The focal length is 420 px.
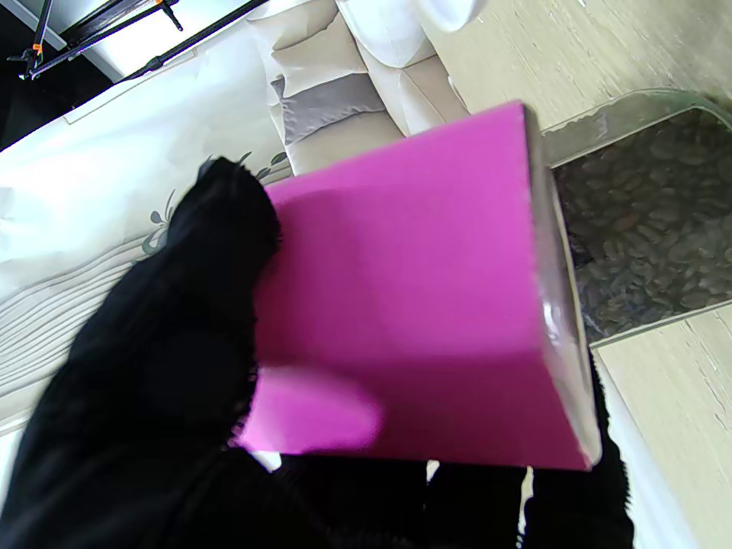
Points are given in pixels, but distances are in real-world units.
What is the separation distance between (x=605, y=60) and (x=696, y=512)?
0.427 meters

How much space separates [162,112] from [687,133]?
3.374 ft

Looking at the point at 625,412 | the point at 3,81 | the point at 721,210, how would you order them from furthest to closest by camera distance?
the point at 3,81 → the point at 625,412 → the point at 721,210

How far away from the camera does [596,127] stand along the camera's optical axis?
0.200m

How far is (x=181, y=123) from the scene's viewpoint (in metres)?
0.914

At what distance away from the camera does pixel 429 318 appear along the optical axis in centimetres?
7.6

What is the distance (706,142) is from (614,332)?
0.087 metres

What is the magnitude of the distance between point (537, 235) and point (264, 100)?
0.902 meters

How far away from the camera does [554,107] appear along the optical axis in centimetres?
36.5

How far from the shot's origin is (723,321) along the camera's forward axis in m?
0.242

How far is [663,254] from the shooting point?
0.172 m

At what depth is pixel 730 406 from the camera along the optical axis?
27.3cm

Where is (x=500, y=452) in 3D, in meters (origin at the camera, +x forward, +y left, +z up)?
(0.086, -0.028, -0.037)

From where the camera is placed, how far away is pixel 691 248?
6.73 inches

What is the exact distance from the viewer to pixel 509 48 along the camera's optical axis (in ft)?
1.348

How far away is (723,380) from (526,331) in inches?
11.48

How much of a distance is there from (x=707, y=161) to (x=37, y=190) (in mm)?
1260

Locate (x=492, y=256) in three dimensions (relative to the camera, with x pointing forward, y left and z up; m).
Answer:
(0.075, -0.023, 0.003)

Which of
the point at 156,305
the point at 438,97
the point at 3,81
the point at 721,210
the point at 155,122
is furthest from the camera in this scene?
the point at 3,81

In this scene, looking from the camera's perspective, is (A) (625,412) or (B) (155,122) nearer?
(A) (625,412)

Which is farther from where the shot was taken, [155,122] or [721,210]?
[155,122]

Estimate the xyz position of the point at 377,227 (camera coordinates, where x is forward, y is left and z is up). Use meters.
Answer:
(0.090, -0.003, 0.010)
